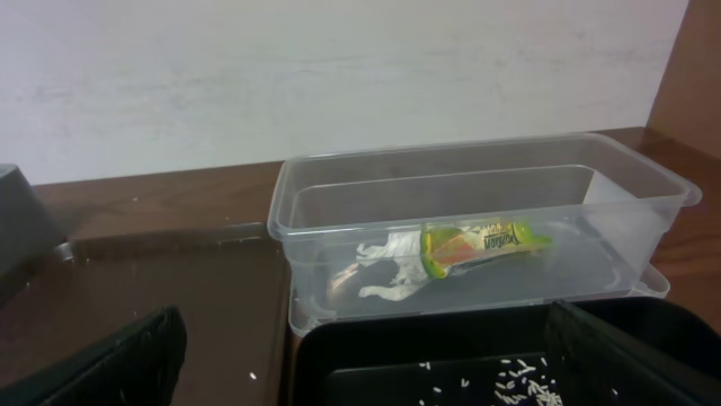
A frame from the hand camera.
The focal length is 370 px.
Quick one: the wrapper @ 484,244 or the spot at pixel 50,157, which is farther out from the camera?

The spot at pixel 50,157

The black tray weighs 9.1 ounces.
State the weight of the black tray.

9.1 ounces

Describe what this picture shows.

A clear plastic container holding a colourful crumpled wrapper sits on a dark brown surface, behind a black tray with small white pieces scattered in it.

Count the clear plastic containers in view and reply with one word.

One

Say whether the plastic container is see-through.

Yes, the plastic container is see-through.

